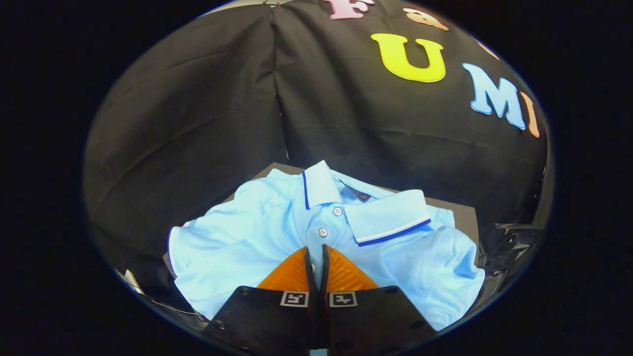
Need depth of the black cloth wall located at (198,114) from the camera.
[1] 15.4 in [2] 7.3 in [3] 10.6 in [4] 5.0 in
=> [1] 15.4 in
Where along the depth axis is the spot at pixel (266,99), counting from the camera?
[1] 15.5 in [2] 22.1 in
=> [2] 22.1 in
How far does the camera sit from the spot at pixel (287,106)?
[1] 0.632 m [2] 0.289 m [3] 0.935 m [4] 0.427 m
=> [1] 0.632 m
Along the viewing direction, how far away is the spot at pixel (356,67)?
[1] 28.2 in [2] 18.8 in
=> [2] 18.8 in
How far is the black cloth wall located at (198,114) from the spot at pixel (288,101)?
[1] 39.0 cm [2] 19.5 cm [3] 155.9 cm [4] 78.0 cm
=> [1] 39.0 cm
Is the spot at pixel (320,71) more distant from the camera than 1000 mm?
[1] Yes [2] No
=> [2] No
